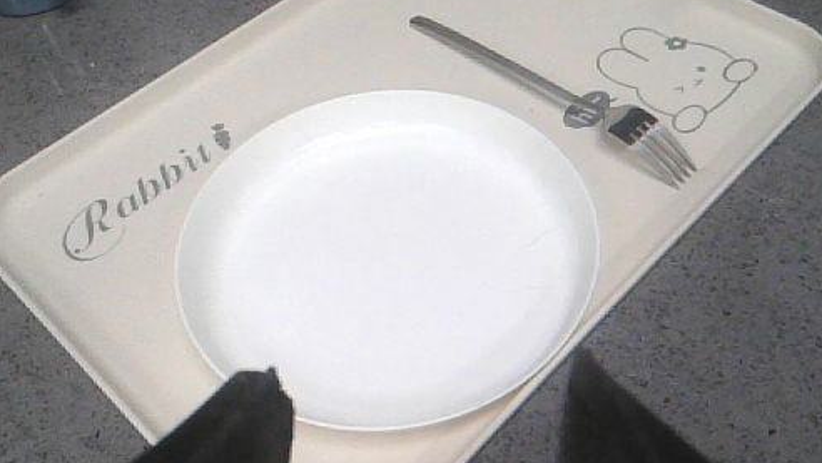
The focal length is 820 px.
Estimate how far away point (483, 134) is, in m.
0.405
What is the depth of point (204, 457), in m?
0.089
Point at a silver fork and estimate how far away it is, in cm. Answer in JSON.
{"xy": [630, 124], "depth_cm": 39.7}
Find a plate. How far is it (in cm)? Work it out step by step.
Location: (393, 249)
Endpoints: (176, 259), (598, 259)
Apparent size = 598 − 176 = 422 px
True size ≈ 18.2 cm
Depth = focal length × true size ÷ apparent size = 820 × 18.2 ÷ 422 = 35.4 cm
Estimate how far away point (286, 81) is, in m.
0.452
